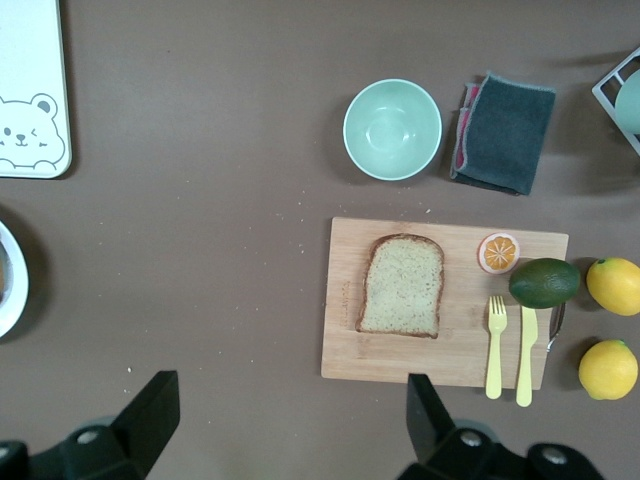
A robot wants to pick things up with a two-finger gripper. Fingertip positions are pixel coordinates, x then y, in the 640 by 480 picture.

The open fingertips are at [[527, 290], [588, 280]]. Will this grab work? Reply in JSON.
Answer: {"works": false, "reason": "finger_hits_object"}

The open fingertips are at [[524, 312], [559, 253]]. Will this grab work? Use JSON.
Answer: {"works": true}

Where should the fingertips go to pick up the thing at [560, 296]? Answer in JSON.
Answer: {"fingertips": [[522, 311], [559, 253]]}

